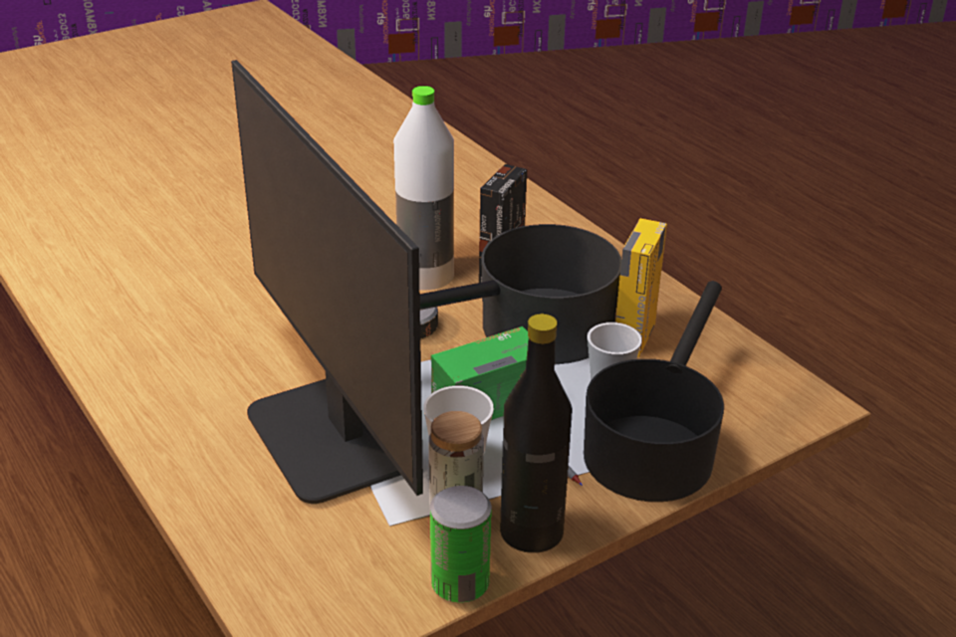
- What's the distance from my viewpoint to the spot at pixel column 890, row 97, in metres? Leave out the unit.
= 4.02
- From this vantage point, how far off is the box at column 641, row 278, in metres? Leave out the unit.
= 1.67
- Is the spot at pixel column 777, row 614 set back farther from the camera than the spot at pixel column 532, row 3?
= No
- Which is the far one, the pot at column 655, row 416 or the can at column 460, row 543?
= pot
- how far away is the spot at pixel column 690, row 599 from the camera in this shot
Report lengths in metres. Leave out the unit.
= 2.21
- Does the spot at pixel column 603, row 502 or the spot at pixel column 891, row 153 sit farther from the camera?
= spot at pixel column 891, row 153
